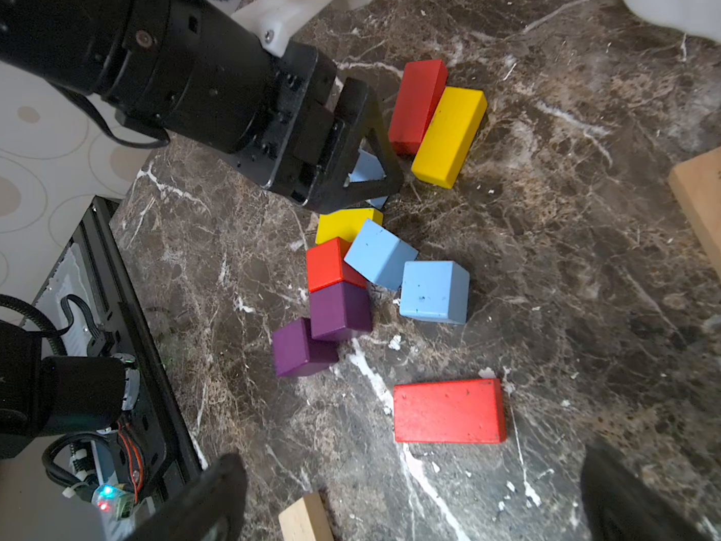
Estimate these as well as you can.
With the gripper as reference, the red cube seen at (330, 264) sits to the left.
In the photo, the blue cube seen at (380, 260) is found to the left of the gripper.
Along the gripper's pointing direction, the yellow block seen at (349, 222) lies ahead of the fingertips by 175 millimeters.
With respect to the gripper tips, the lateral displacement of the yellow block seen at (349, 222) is 47 millimeters to the left.
